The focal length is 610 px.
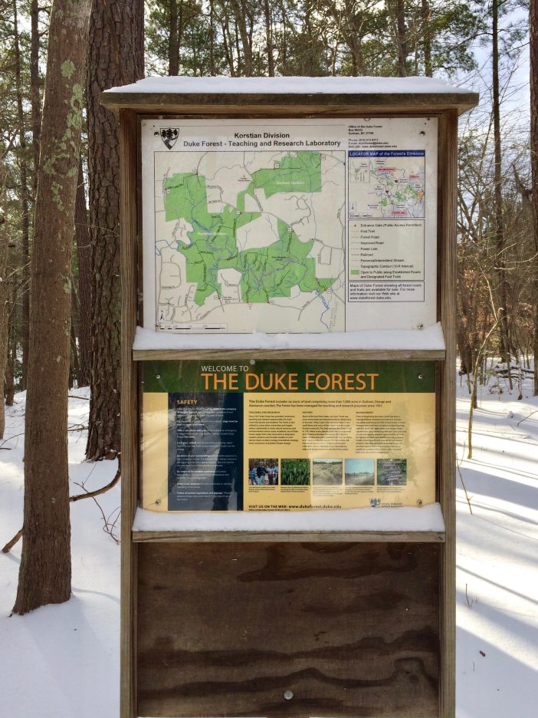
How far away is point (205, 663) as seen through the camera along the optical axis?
1628mm

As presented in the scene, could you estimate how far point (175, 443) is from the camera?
5.26 ft

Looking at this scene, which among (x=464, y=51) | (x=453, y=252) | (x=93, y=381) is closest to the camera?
(x=453, y=252)

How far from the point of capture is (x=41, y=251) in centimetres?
331

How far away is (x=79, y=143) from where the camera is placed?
3387 mm

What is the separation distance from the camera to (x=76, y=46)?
3.27 meters

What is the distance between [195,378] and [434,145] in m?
0.87

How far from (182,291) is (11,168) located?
15.9m

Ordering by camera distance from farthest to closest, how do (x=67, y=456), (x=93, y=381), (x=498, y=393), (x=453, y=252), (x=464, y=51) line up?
(x=464, y=51) > (x=498, y=393) > (x=93, y=381) > (x=67, y=456) > (x=453, y=252)

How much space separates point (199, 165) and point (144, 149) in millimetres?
149

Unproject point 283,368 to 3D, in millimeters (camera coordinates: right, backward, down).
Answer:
(37, -1594, 25)

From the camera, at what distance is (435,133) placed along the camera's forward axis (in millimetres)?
1583

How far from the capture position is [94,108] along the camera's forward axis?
18.5 feet

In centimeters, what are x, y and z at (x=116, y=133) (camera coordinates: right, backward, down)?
(-143, -572, -211)

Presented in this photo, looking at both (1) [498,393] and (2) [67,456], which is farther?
(1) [498,393]

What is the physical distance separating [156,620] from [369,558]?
0.59m

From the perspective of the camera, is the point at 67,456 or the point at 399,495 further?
the point at 67,456

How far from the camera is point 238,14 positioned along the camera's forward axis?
8.04 m

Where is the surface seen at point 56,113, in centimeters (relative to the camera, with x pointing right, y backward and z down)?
(-114, -329, -131)

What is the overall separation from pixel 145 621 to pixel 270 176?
122cm

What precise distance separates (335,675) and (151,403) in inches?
34.2

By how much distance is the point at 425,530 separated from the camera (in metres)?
1.57
